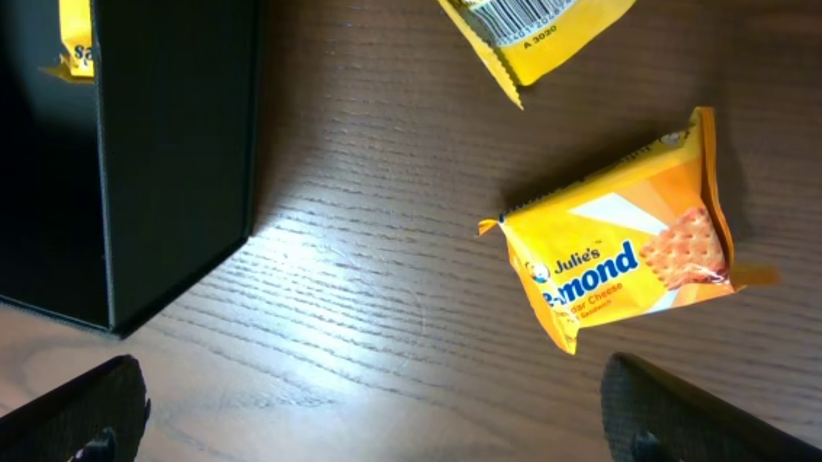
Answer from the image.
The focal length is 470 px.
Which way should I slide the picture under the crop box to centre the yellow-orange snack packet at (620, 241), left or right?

Left.

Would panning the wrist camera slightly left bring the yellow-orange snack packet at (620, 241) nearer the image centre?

No.

